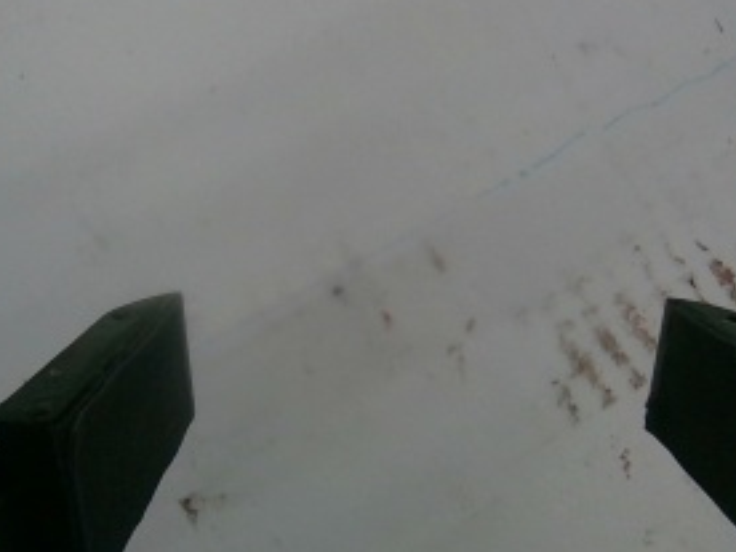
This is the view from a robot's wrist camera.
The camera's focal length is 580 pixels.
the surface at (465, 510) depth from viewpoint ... 17.2 centimetres
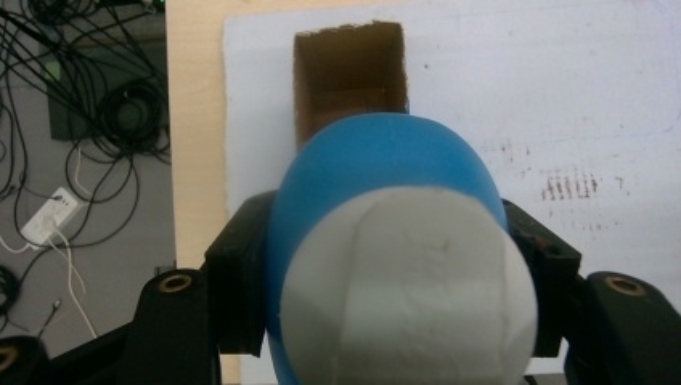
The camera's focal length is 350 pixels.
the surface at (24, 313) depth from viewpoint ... 107.2 centimetres
